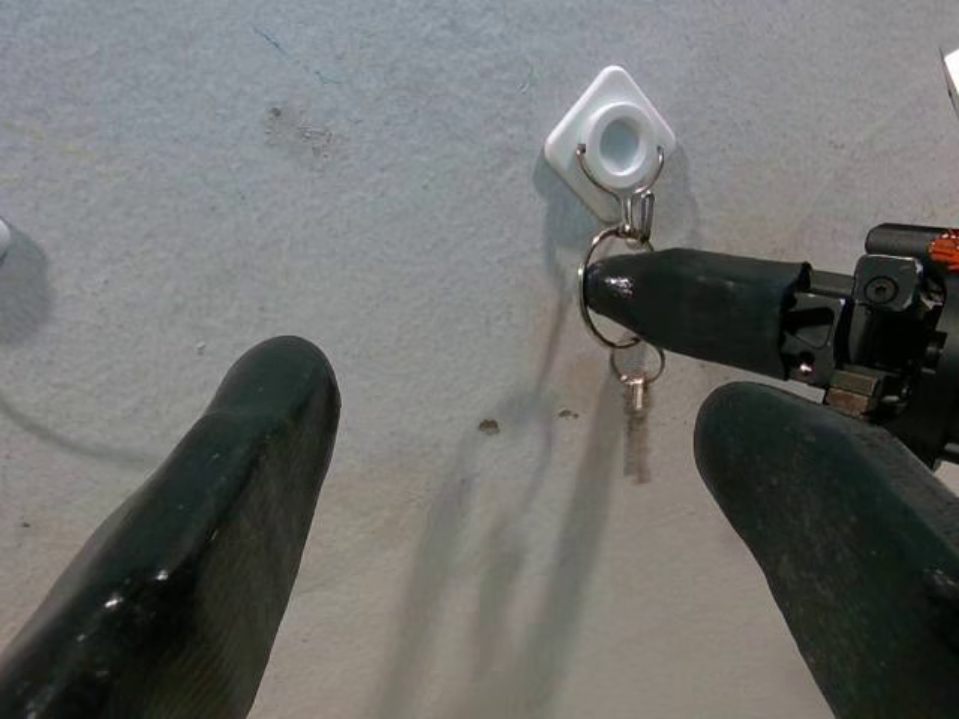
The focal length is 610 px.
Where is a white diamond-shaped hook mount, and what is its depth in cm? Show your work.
Location: (615, 119)
Opposite edges: (572, 189), (648, 98)
Size in pixels = √((648 - 572)² + (189 - 98)²) = 119 px
Real size ≈ 4.2 cm
Distance = focal length · real size / size in pixels = 610 · 4.2 / 119 = 21.5 cm
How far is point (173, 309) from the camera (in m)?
0.185
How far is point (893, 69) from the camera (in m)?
0.247
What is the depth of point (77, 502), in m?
0.192
